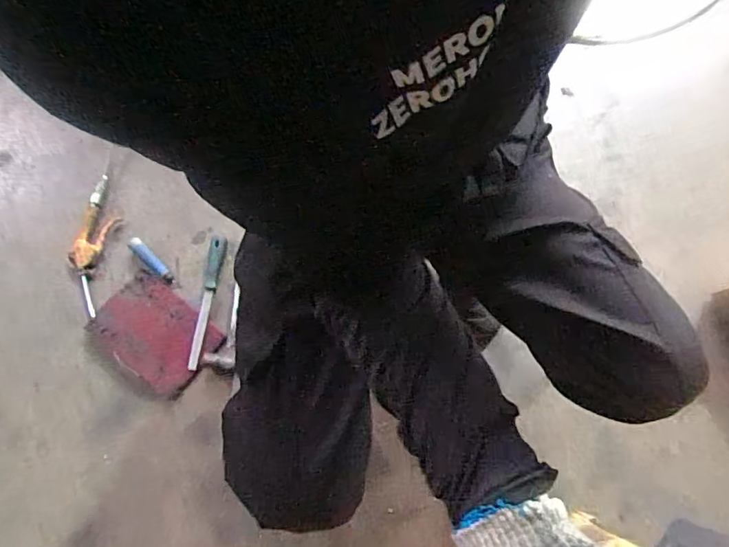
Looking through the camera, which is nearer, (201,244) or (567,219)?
(567,219)

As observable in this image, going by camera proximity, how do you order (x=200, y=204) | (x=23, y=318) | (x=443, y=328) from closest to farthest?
(x=443, y=328)
(x=23, y=318)
(x=200, y=204)

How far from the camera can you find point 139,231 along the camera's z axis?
0.839 meters

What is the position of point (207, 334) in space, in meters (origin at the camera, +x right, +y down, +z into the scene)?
(-0.262, 0.102, 0.834)

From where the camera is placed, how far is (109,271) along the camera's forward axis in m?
0.805

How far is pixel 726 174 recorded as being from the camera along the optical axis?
91.5 centimetres

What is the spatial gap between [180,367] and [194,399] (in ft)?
0.190

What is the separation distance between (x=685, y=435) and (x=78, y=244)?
40.45 inches

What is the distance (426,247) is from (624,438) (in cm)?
59.8

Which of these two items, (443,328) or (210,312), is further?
(210,312)

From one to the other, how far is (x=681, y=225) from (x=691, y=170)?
4.27 inches

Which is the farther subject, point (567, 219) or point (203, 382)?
point (203, 382)

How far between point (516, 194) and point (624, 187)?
0.559 m

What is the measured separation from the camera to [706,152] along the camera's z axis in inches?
36.59

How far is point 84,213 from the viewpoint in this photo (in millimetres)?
810

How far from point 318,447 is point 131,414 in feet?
1.441

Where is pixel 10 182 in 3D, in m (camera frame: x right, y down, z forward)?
(-0.567, -0.146, 0.801)

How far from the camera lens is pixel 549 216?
0.538 meters

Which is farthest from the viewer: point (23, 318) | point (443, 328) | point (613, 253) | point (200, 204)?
point (200, 204)

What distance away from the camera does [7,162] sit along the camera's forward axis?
81.6cm

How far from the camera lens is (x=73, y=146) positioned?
2.802 ft

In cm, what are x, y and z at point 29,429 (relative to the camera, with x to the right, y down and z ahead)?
(-46.8, 21.7, 69.7)

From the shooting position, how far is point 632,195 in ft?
3.122
